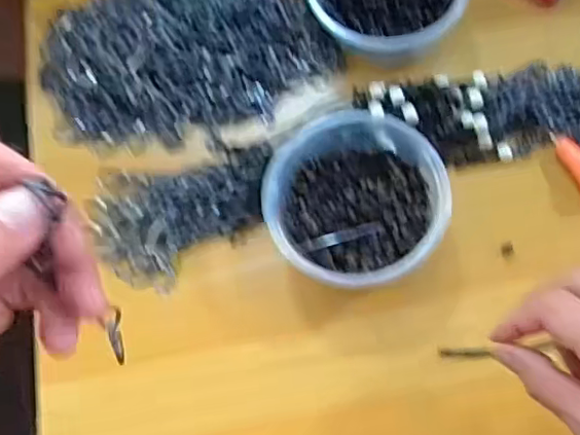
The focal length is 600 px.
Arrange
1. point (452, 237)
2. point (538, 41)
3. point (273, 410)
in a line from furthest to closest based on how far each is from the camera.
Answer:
point (538, 41) → point (452, 237) → point (273, 410)

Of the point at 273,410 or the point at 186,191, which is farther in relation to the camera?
the point at 186,191

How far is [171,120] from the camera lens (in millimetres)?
456

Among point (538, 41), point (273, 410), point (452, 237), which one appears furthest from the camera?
point (538, 41)

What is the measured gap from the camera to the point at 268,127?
1.463ft

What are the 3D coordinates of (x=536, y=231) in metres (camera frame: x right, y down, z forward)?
(0.167, 0.009, 0.384)

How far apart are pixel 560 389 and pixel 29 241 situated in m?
0.227

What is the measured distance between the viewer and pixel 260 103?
1.483 ft

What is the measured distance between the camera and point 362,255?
36.8 centimetres

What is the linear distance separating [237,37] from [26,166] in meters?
0.274

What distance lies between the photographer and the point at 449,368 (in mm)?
355

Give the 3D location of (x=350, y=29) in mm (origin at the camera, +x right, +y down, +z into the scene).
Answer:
(46, -130, 438)

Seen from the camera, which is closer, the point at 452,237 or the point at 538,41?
the point at 452,237

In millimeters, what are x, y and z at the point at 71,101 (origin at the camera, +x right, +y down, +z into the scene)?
(-149, -79, 470)

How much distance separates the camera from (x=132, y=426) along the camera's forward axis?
0.373 metres

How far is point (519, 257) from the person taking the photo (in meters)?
0.379

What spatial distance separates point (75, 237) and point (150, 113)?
0.256m

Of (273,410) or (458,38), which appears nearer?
(273,410)

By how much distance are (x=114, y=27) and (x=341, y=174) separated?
193 millimetres

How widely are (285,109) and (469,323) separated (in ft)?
0.663

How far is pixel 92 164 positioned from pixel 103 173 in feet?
0.036

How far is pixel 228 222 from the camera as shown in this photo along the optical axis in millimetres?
419

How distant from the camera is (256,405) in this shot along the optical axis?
1.195 feet
